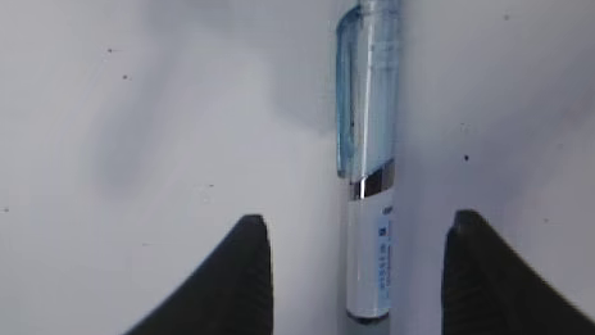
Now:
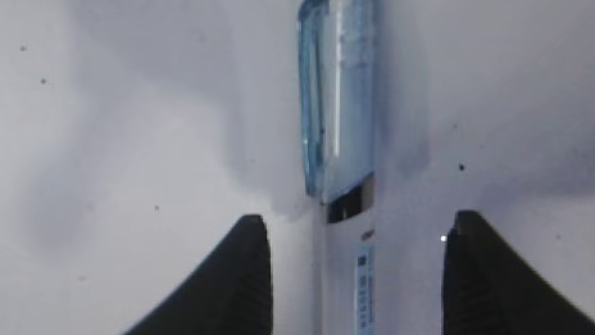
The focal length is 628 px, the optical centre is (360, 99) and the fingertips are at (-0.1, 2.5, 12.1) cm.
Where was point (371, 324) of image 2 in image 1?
[388, 286]
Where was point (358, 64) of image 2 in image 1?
[384, 68]
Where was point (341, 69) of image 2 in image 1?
[371, 72]
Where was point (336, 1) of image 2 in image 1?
[369, 18]
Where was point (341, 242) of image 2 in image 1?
[364, 215]
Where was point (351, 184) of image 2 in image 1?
[375, 168]
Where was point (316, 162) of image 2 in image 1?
[346, 149]
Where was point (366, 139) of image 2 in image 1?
[388, 131]
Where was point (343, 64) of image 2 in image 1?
[372, 68]
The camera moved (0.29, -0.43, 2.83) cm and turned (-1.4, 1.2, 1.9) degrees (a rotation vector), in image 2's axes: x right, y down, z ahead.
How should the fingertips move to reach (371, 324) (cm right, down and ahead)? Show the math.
In image 1: (388, 286)
Lens distortion: small
Corrected for the turn = (388, 286) rotated by (1.4, -1.2, -1.9) degrees = (381, 268)
Disparity in y = 268 - 324 = -56 px
Pixels from centre = 268 - 99 = 169 px
Depth = (focal length · move down - pixels from centre · move ahead) / disparity = (628 · (-0.43) - 169 · 2.83) / (-56) = (-270.04 - 478.27) / (-56) = -748.31 / (-56) = 13.4 cm
Right of the camera = (x - centre x) · depth / focal length = (371 - 360) · 13.4 / 628 = 0.2 cm
Down from the camera = (y - centre y) · depth / focal length = (324 - 99) · 13.4 / 628 = 4.8 cm
Offset = (right, down, depth) - fingertips = (0.2, 4.8, 13.4) - (-0.1, 2.5, 12.1) = (0.3, 2.3, 1.3) cm
If I closed now, would that point be between the fingertips? no
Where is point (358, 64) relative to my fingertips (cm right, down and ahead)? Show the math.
In image 1: (384, 68)
Lens distortion: small
Corrected for the turn = (384, 68) rotated by (1.4, -1.2, -1.9) degrees = (370, 52)
Disparity in x = 370 - 358 = 12 px
Pixels from centre = 370 - 360 = 10 px
Depth = (focal length · move right - pixels from centre · move ahead) / disparity = (628 · 0.29 - 10 · 2.83) / 12 = (182.12 - 28.3) / 12 = 153.82 / 12 = 12.8 cm
Right of the camera = (x - centre x) · depth / focal length = (358 - 360) · 12.8 / 628 = 0.0 cm
Down from the camera = (y - centre y) · depth / focal length = (64 - 99) · 12.8 / 628 = -0.7 cm
Offset = (right, down, depth) - fingertips = (0.0, -0.7, 12.8) - (-0.1, 2.5, 12.1) = (0.1, -3.2, 0.7) cm
If I closed now, would that point be between the fingertips? no
